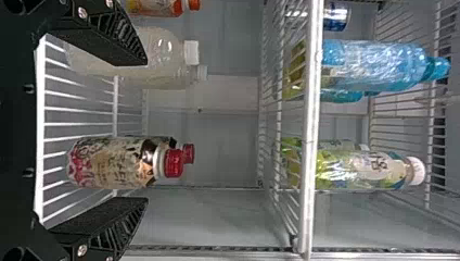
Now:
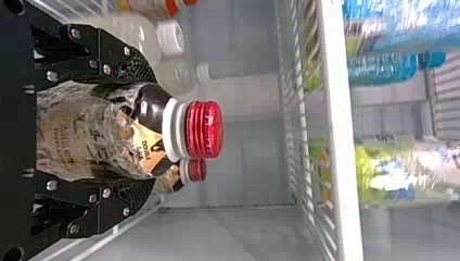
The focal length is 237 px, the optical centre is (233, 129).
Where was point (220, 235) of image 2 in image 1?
[203, 208]
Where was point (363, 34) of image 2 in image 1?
[331, 75]
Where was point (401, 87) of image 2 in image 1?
[351, 104]
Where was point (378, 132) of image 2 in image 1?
[331, 136]
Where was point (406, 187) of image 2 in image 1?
[342, 180]
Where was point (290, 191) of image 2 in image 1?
[257, 177]
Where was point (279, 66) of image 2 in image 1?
[260, 71]
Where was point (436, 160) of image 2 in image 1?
[362, 164]
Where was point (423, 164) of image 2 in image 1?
[354, 166]
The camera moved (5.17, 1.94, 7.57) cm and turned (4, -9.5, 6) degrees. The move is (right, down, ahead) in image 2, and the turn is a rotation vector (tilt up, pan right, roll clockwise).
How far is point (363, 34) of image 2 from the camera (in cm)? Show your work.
Match in image 1: (331, 75)
Lens distortion: small
Without the rotation = (331, 75) rotated by (-4, 9.5, -6) degrees = (373, 76)
Shift in y = 76 - 34 = 42 px
Pixels from centre = 76 - 129 = -53 px
Depth = (focal length * move down - pixels from centre * move ahead) / shift = (237 * 1.94 - (-53) * 7.57) / 42 = (459.78 - (-401.21)) / 42 = 860.99 / 42 = 20.5 cm
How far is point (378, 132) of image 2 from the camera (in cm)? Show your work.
Match in image 1: (331, 136)
Lens distortion: small
Without the rotation = (331, 136) rotated by (-4, 9.5, -6) degrees = (382, 141)
Shift in y = 141 - 132 = 9 px, too small to triangulate
Estimated depth: about 48.4 cm
